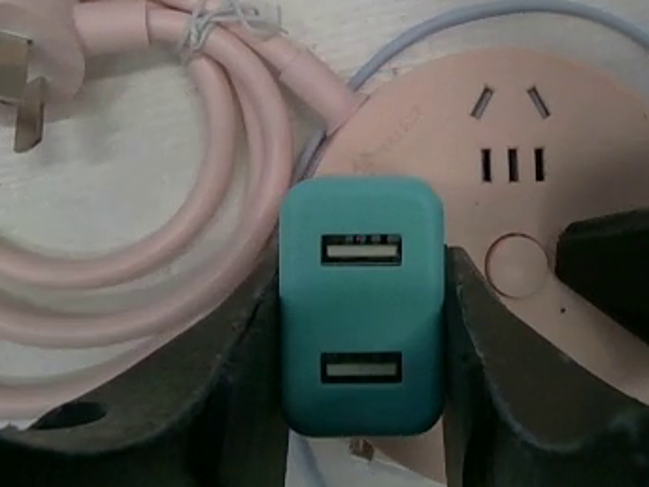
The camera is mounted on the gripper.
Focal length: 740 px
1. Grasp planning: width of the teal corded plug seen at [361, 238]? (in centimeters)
2.5
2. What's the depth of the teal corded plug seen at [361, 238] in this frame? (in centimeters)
11.3
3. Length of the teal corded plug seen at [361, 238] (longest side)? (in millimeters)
40
